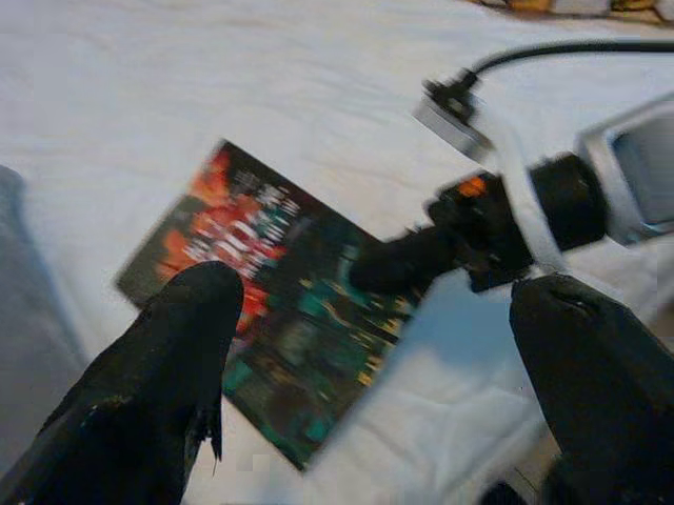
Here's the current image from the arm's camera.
Point column 384, row 445 closer than 60 centimeters to the lens?
=> yes
Could you figure out which of point column 344, row 308 and point column 612, row 150 is farther away?
=> point column 344, row 308
What's the extra depth of point column 410, row 190 beyond point column 474, row 467?
=> about 9.7 centimeters
is point column 342, row 310 closer than 50 centimeters to the camera
=> yes
Distance, point column 342, row 310 to point column 410, row 190?
=> about 16.4 centimeters
What's the distance to point column 452, row 362 from the camera position?
=> about 30.8 centimeters
What's the 3D distance point column 452, row 362 to point column 474, row 467?
=> about 7.4 centimeters
